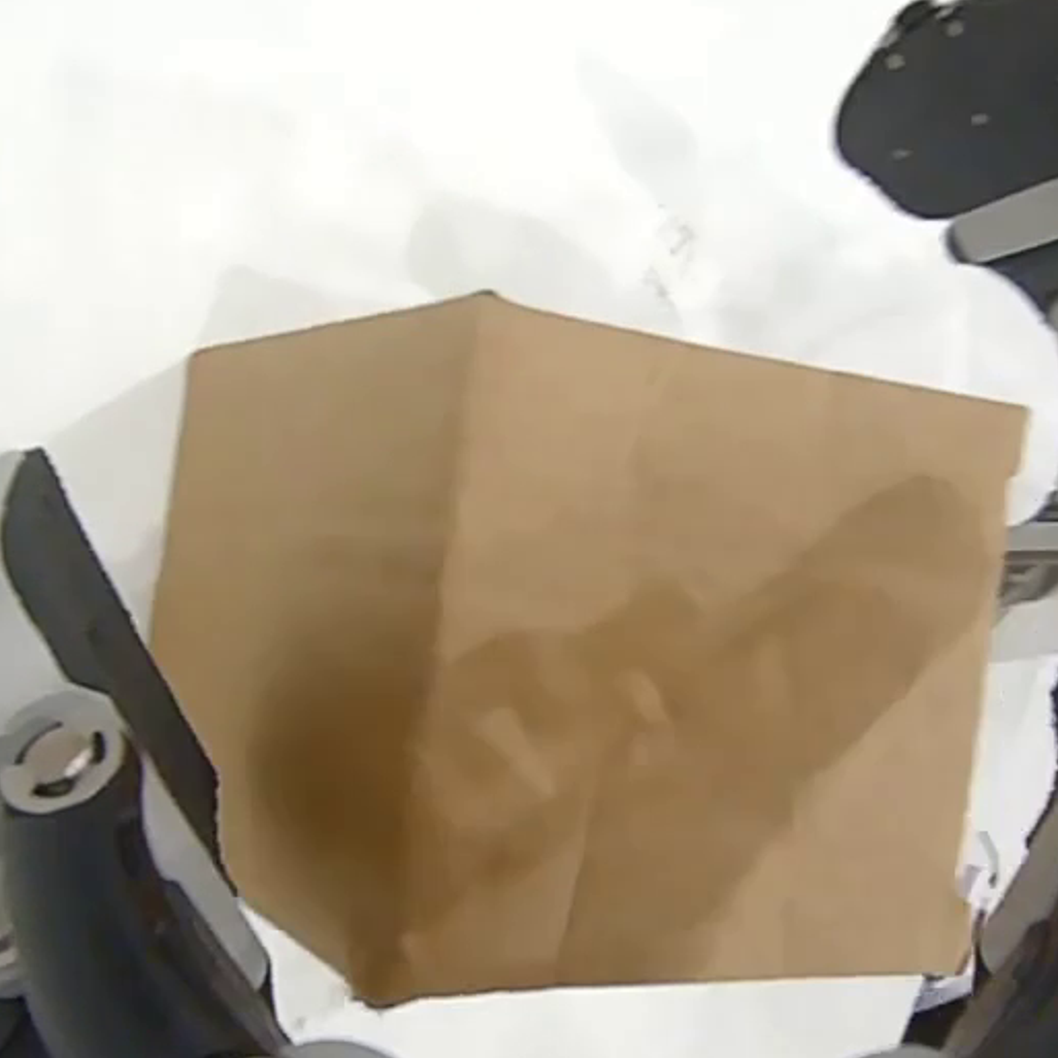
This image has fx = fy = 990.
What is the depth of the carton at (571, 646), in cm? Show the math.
Physical span ~ 7.8 cm
Edges: (534, 989), (606, 326)
Span in the image = sqrt((606 - 534)**2 + (989 - 326)**2) = 667 px
Distance = focal length * physical span / span in the image = 990 * 7.8 / 667 = 11.6 cm
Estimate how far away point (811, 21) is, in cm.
29.9
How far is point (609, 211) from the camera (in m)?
0.240
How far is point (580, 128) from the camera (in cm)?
23.3
